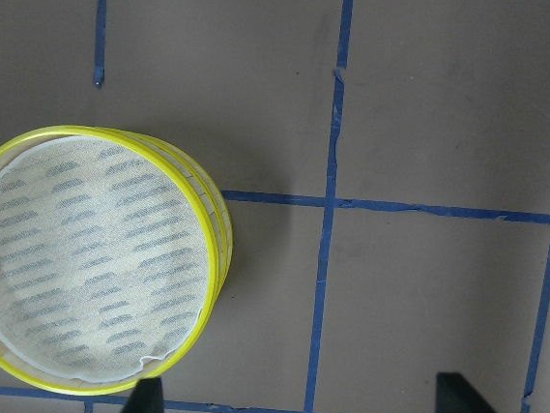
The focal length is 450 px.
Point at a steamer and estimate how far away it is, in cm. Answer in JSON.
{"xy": [219, 244], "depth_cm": 38.1}
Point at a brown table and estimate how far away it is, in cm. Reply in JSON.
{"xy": [435, 107], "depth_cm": 45.0}
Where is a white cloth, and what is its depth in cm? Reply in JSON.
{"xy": [59, 280], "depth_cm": 39.4}
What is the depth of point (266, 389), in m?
0.50
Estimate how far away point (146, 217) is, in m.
0.38
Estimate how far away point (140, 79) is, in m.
0.45
